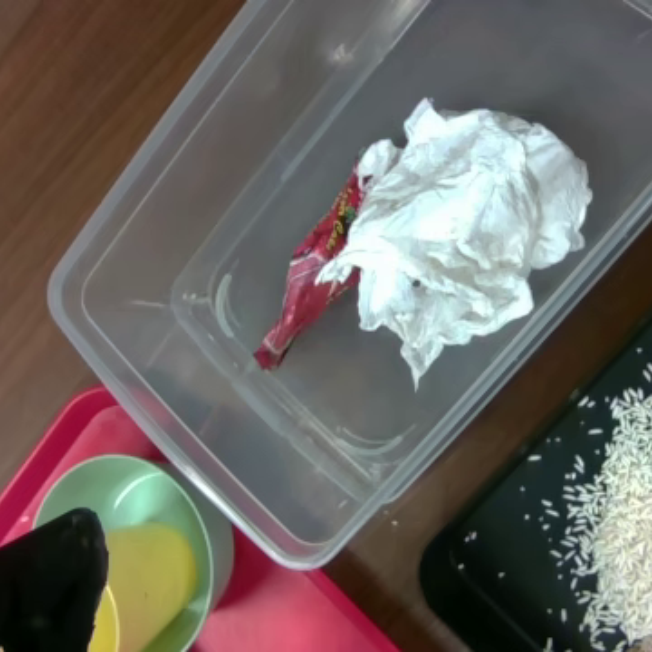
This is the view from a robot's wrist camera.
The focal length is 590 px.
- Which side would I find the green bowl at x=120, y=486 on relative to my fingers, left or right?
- left
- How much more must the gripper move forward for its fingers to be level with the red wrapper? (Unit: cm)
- approximately 23.3 centimeters
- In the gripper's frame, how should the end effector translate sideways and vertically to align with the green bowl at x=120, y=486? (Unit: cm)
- left by 15.6 centimeters / down by 15.7 centimeters
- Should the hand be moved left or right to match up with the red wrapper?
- left
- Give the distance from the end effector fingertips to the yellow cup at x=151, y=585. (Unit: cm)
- approximately 25.5 centimeters
